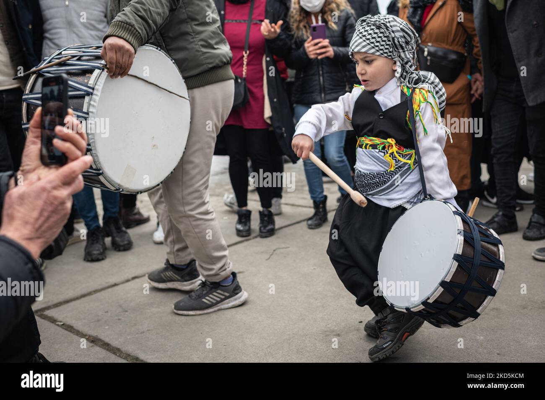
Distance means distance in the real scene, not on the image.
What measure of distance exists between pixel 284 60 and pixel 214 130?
169 cm

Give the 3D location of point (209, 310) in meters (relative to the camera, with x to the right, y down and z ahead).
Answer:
(-0.33, 0.58, 2.82)

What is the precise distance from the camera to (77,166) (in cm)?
123

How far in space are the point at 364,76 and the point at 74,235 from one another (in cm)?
285

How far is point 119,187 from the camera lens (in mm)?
2193

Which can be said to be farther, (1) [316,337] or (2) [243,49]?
(2) [243,49]

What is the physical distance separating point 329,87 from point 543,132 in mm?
1554

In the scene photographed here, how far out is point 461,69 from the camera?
3.92 meters

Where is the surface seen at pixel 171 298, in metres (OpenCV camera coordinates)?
(-0.57, 0.56, 3.07)

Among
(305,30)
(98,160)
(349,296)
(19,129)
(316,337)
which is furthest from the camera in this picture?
(305,30)

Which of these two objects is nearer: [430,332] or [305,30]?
[430,332]

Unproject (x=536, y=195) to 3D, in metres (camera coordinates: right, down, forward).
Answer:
(1.81, -0.03, 3.70)

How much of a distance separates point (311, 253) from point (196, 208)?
120 cm

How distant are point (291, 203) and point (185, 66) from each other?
8.75 ft

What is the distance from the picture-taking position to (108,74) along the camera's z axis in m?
2.12

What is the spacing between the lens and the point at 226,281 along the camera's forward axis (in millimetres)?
2879

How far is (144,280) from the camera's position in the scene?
3.34 metres

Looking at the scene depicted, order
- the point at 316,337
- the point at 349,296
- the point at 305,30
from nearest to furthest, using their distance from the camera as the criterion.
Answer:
1. the point at 316,337
2. the point at 349,296
3. the point at 305,30

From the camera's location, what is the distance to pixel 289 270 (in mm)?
3369

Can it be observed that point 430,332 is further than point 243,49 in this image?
No

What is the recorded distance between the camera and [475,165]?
454cm

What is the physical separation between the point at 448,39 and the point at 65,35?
2655 mm

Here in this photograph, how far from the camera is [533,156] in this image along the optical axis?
361 centimetres
